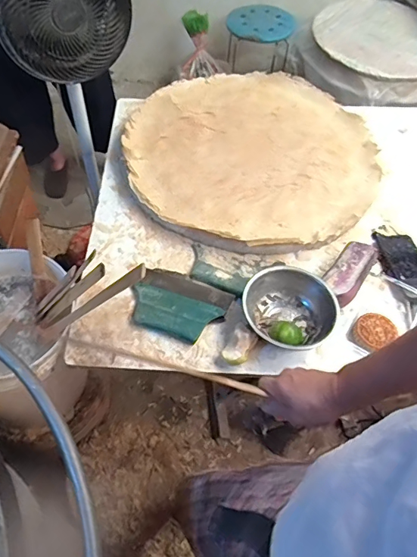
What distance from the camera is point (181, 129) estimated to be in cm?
108.7

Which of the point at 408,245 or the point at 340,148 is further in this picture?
the point at 340,148

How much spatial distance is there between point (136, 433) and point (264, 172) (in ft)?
2.388

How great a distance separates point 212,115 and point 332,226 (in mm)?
455

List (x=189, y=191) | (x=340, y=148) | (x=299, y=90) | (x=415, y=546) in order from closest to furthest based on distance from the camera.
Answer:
(x=415, y=546)
(x=189, y=191)
(x=340, y=148)
(x=299, y=90)

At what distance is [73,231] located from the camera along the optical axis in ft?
5.755

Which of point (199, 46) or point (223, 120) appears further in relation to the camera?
point (199, 46)

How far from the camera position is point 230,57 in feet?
7.156

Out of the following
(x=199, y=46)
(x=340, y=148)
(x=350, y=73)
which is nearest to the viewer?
(x=340, y=148)

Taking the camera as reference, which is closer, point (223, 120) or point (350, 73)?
point (223, 120)

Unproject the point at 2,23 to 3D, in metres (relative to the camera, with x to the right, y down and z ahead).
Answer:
(-0.407, -0.504, 0.806)

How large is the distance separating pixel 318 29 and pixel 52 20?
1467 mm

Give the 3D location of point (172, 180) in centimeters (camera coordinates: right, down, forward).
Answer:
(-8.3, -22.9, 99.8)

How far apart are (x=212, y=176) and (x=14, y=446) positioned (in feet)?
2.491

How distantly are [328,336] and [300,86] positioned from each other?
0.772 metres

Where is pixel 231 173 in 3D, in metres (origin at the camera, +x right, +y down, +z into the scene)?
(0.052, -0.247, 1.012)

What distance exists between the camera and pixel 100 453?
3.632 feet

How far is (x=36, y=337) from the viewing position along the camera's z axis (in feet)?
2.921

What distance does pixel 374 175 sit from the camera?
103.9 cm

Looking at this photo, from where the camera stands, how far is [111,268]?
88.4 cm

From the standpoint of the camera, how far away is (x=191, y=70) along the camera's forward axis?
2091mm

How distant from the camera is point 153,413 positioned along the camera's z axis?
1.394 metres

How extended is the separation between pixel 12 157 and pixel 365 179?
1.069 meters
